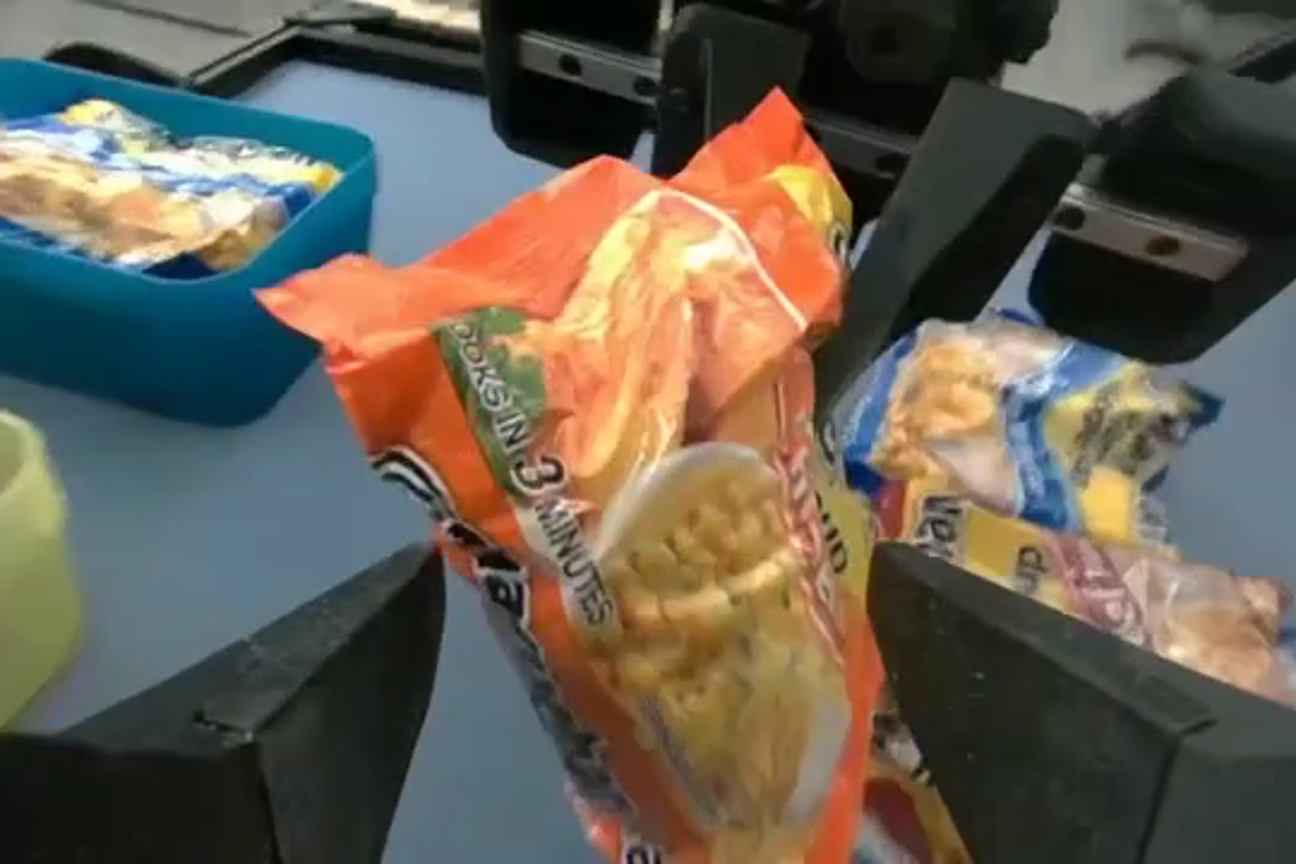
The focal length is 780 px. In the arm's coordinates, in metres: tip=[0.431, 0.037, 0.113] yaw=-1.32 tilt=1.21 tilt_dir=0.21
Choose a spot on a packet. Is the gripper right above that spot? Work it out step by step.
Packet: pixel (654, 481)
Going straight down, the gripper lands at: (661, 574)
Error right in the image ≈ -0.006 m
Error up in the image ≈ -0.009 m, after correcting for the viewing angle (in raw pixels, the point is above the landing spot)
Image right, in the arm's axes = (cos(yaw), sin(yaw)) = (cos(-1.32), sin(-1.32)) = (0.248, -0.969)
Image up, in the arm's axes = (-sin(yaw), cos(yaw)) = (0.969, 0.248)
Move = error right × image right + error up × image up = -0.006 × (0.248, -0.969) + (-0.009) × (0.969, 0.248) = (-0.010, 0.004) m
Goal = tip + move = (0.431, 0.037) + (-0.010, 0.004) = (0.421, 0.041) m
Distance to move = √((-0.010)² + 0.004²) = 0.011 m
Lined up (within 0.02 m)? 0.011 < 0.02, so yes
